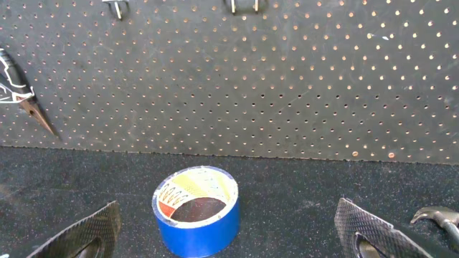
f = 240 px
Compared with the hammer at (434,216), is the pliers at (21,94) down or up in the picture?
up

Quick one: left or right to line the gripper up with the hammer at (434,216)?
right

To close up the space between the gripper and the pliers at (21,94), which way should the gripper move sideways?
left

